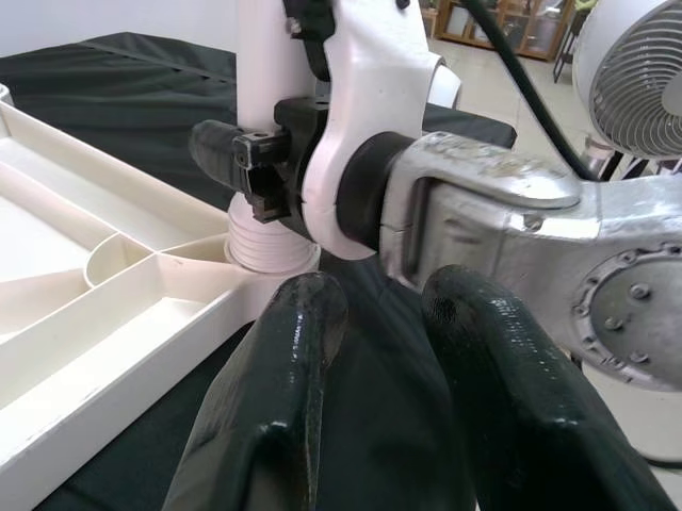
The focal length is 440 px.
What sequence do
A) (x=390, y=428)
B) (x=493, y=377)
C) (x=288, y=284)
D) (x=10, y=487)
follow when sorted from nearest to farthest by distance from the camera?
(x=493, y=377)
(x=288, y=284)
(x=10, y=487)
(x=390, y=428)

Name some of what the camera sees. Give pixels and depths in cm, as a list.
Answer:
- corner socket [269,246]: 21.5 cm
- white fan [639,64]: 39.2 cm

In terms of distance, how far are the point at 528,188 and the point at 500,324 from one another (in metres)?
0.07

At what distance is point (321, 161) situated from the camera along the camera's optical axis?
154 millimetres

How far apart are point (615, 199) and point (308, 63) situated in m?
0.11

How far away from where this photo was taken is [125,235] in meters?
0.24

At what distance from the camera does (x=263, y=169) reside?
171mm

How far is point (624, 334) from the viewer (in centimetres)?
12.4

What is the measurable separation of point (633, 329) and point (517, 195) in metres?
0.05

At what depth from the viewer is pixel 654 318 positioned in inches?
4.71

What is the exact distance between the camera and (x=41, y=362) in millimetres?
188

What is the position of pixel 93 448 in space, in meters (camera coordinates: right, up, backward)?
(-0.105, -0.080, -0.177)

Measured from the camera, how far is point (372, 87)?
0.15 meters

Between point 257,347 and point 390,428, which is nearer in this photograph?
point 257,347

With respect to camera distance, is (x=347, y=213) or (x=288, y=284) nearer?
(x=288, y=284)

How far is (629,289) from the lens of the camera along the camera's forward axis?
121 mm

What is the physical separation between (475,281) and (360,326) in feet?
0.60

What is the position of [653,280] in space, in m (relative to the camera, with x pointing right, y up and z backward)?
(0.083, -0.007, -0.118)
